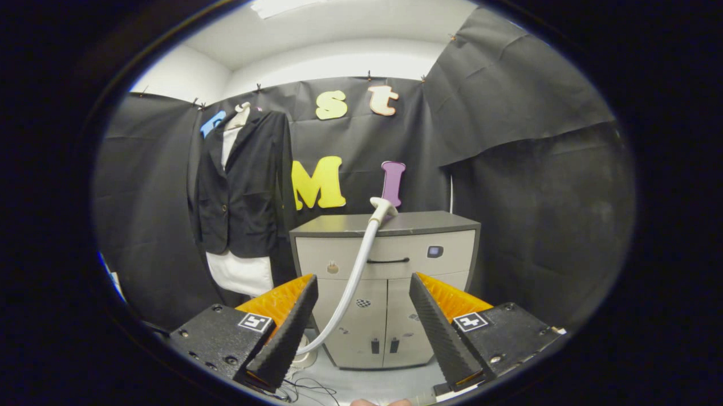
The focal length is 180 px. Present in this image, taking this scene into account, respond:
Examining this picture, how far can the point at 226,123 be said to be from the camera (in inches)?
22.36

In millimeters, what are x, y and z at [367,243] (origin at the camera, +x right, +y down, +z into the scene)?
(13, 109, 415)

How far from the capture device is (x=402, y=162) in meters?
1.012

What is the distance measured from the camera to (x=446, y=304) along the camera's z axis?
88 millimetres

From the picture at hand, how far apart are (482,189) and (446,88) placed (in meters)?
0.627

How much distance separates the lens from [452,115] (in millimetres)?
719

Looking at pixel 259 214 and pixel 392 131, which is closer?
pixel 259 214

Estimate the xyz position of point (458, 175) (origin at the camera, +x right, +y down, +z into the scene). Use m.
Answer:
(0.504, -0.166, 0.857)

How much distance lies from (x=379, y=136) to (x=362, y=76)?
1.915 ft

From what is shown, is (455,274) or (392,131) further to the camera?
(392,131)

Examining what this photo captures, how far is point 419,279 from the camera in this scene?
0.129 metres

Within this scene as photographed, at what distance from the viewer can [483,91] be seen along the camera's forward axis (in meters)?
0.452

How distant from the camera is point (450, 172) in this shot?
3.039 feet

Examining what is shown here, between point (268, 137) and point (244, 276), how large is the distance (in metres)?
0.577

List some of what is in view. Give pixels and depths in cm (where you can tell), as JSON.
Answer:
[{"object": "light floor", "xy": [384, 381]}, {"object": "grey cabinet", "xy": [430, 265], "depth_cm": 44.9}, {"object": "dark blazer", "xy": [250, 185], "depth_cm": 54.3}, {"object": "person", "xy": [361, 404]}, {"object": "white shirt", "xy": [238, 274], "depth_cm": 49.3}, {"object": "pale steamer hose", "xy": [355, 276], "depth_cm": 37.7}]

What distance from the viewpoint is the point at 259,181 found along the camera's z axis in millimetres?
551

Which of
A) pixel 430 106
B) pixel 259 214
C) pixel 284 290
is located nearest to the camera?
pixel 284 290

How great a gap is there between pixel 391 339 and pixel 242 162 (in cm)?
92.0
